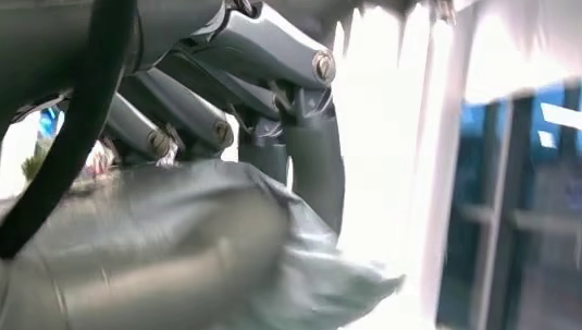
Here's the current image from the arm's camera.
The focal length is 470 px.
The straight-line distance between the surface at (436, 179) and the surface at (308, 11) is 133 centimetres.
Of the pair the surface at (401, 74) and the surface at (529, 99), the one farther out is the surface at (401, 74).
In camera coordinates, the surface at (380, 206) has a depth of 286 centimetres.
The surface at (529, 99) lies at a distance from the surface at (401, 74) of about 76 centimetres.
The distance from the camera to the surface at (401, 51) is 293 centimetres.
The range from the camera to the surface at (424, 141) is 285 centimetres.
